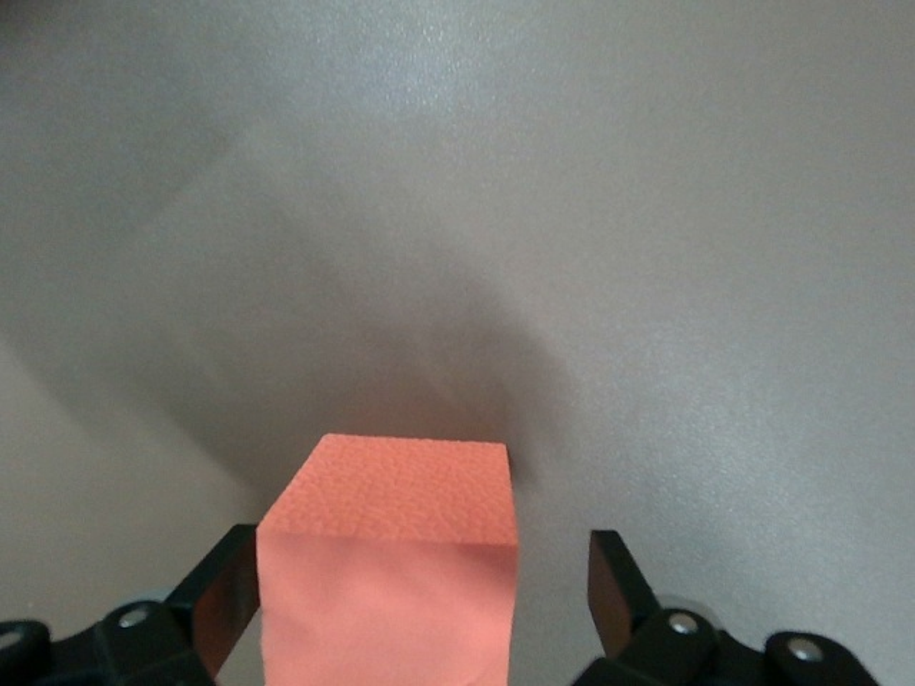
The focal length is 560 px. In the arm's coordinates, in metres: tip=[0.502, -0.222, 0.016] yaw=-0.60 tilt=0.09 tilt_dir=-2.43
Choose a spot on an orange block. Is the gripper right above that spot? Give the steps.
Orange block: pixel (389, 539)
Going straight down, the gripper lands at: (427, 558)
Error right in the image ≈ -0.004 m
Error up in the image ≈ 0.025 m
Image right, in the arm's axes = (cos(yaw), sin(yaw)) = (cos(-0.60), sin(-0.60)) = (0.825, -0.565)
Image up, in the arm's axes = (-sin(yaw), cos(yaw)) = (0.565, 0.825)
Move = error right × image right + error up × image up = -0.004 × (0.825, -0.565) + 0.025 × (0.565, 0.825) = (0.011, 0.023) m
Target = tip + move = (0.502, -0.222) + (0.011, 0.023) = (0.513, -0.199) m
Distance to move = √(0.011² + 0.023²) = 0.025 m
Lined up (within 0.02 m)? 0.025 ≥ 0.02, so no
